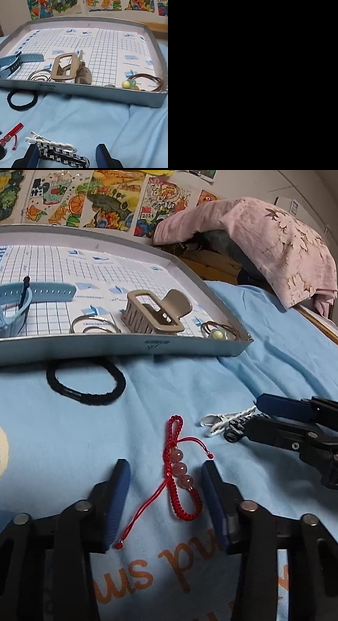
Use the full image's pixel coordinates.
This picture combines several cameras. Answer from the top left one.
The point at column 64, row 56 appears at a camera distance of 0.22 meters.
Of the point at column 14, row 13 and the black-and-white checked hair clip at column 63, row 154, the shallower in depth is the black-and-white checked hair clip at column 63, row 154.
Between the point at column 15, row 118 and the point at column 164, row 28, the one that lies farther from the camera is the point at column 164, row 28.
The distance from the camera to the point at column 3, row 104 is 0.20 meters.
The front-to-back separation from the point at column 32, row 85 back to the point at column 166, row 28 is 0.64 meters.
From the point at column 64, row 56 to the black-and-white checked hair clip at column 63, row 154 it is 0.16 meters.
In the real scene, the point at column 14, row 13 and the point at column 164, row 28 are separated by 1.38 meters, point to point.
